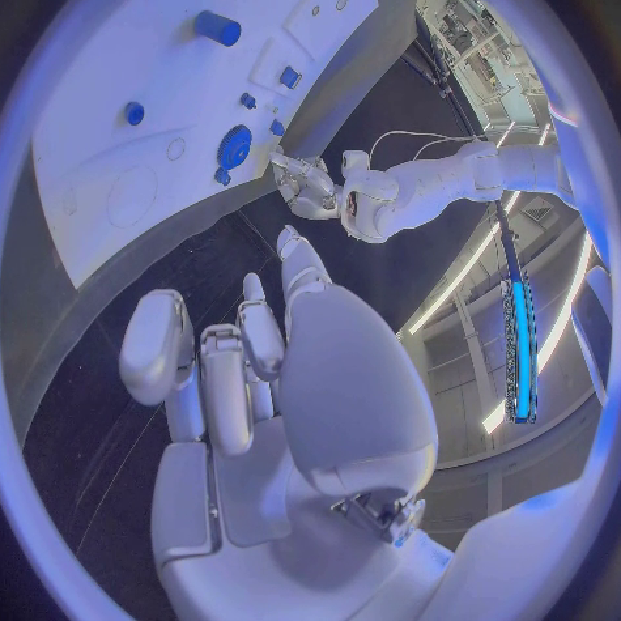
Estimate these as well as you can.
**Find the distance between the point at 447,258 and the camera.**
42.7 inches.

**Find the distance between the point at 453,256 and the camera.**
42.2 inches.

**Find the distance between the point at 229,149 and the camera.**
7.8 inches.

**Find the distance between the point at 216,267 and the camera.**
29.2 inches.

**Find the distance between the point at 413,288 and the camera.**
47.0 inches.

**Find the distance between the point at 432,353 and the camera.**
105.5 inches.

